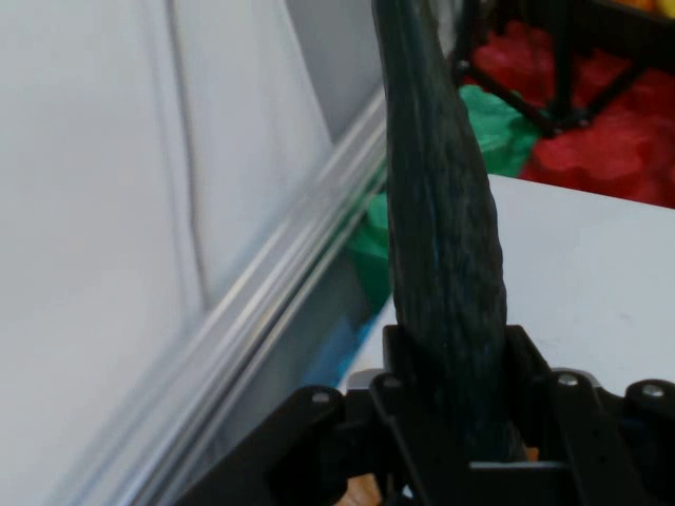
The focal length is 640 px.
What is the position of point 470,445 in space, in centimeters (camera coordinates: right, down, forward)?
(3.2, 4.6, 15.4)

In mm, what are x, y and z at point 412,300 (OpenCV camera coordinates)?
(19, 12, 159)

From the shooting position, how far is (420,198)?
0.152 metres

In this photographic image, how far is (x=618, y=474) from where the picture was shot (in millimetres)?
97

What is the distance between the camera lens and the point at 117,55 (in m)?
0.526

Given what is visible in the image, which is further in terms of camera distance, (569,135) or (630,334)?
(569,135)

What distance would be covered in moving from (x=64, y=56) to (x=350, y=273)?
43.0 centimetres

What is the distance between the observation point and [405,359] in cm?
15.4

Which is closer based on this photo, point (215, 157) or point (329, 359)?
point (215, 157)

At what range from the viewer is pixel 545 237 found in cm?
61.2

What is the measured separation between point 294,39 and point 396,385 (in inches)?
25.01

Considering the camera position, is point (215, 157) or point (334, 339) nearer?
point (215, 157)

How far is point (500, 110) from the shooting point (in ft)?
2.576

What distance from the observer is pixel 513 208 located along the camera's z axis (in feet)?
2.120

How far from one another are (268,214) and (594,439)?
25.07 inches

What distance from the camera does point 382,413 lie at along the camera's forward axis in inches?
4.82

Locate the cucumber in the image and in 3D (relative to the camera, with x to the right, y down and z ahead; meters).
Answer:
(442, 232), at (0.025, -0.005, 0.150)

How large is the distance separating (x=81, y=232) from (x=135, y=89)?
0.130m
